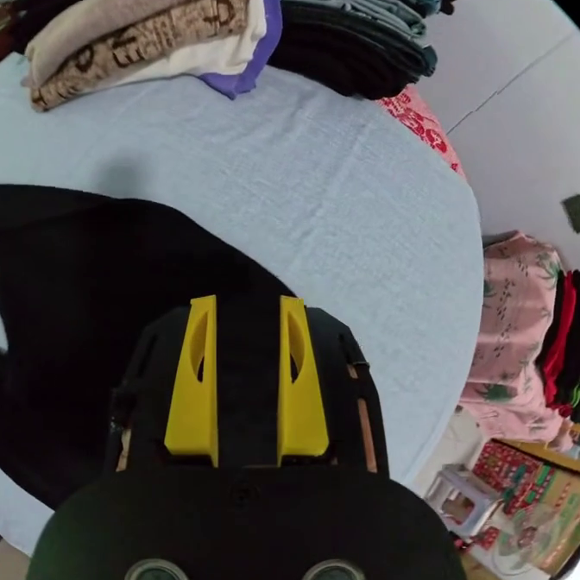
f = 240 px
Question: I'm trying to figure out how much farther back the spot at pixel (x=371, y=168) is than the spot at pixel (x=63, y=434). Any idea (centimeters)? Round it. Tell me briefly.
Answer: Something like 17cm.

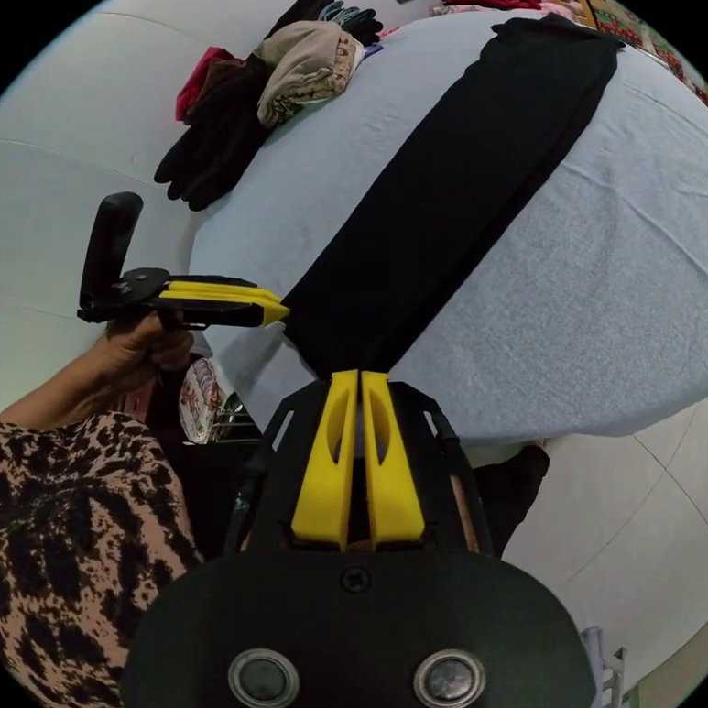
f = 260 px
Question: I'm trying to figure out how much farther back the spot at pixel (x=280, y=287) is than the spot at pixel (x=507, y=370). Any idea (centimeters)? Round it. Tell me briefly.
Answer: Something like 20cm.

